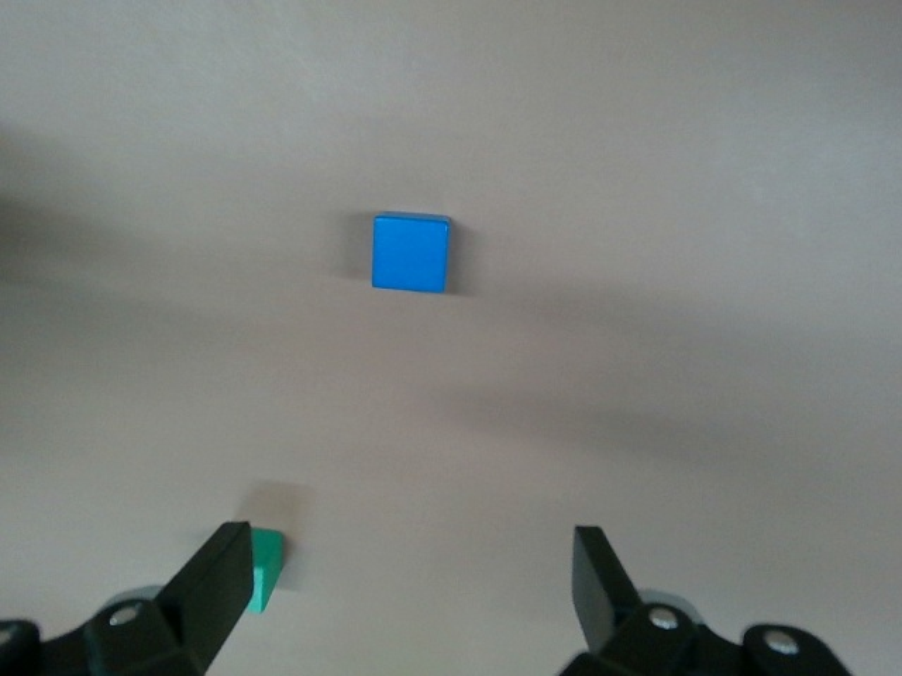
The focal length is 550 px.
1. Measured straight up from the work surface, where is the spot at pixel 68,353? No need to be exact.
0 cm
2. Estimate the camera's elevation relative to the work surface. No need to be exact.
42 cm
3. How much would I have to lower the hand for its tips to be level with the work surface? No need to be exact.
28 cm
